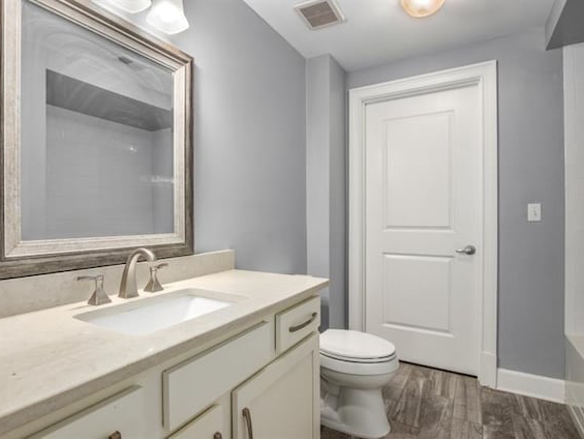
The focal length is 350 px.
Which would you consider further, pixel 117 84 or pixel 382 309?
pixel 382 309

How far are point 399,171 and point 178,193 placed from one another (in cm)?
170

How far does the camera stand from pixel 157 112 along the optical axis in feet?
4.52

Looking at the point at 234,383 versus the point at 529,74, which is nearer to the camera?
the point at 234,383

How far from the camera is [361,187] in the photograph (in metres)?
2.65

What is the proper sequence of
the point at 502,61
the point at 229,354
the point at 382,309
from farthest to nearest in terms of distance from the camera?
the point at 382,309, the point at 502,61, the point at 229,354

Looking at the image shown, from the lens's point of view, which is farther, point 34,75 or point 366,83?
point 366,83

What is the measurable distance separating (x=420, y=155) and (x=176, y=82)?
175 cm

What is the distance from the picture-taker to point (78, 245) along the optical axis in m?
1.08

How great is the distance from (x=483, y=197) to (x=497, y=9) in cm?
106

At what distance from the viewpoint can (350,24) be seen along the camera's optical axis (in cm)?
206

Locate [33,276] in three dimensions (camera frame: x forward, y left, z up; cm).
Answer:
(96, 72, -16)

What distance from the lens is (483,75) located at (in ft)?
7.35

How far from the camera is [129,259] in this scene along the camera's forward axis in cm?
111

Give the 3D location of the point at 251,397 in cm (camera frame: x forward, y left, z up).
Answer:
(96, 11, -49)

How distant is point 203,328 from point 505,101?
2.29 meters

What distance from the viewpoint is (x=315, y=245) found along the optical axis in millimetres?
2454

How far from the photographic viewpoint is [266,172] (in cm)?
201

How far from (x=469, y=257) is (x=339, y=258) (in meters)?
0.87

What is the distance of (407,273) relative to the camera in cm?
254

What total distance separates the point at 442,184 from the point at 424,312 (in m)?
0.91

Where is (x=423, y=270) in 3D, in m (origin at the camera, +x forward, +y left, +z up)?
(2.49, -0.93, -0.36)

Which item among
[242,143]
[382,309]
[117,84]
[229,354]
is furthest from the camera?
[382,309]
